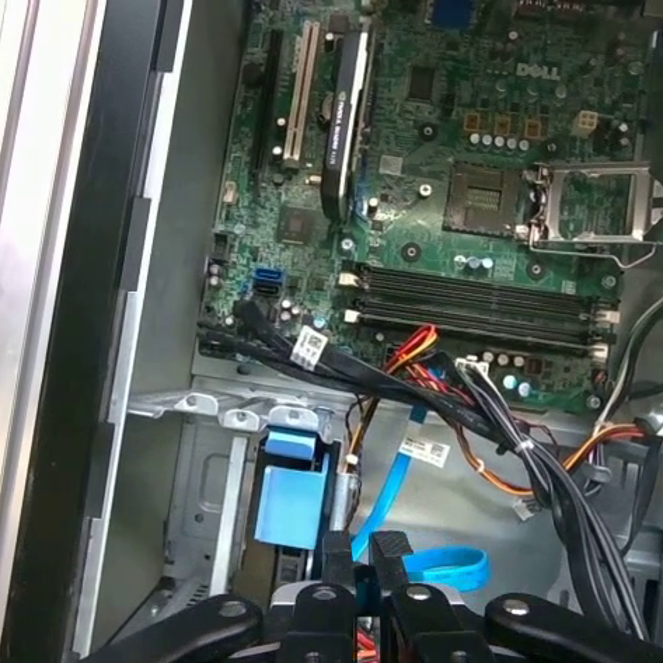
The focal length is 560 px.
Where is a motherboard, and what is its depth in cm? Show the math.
Location: (436, 167)
Opposite edges: (229, 146), (649, 216)
Apparent span = √((649 − 229)² + (216 − 146)²) = 426 px
Real span ≈ 24.6 cm
Depth = focal length × real span ÷ apparent span = 560 × 24.6 ÷ 426 = 32.3 cm
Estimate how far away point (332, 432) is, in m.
0.21
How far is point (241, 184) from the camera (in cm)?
34.0
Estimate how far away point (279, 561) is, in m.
0.20
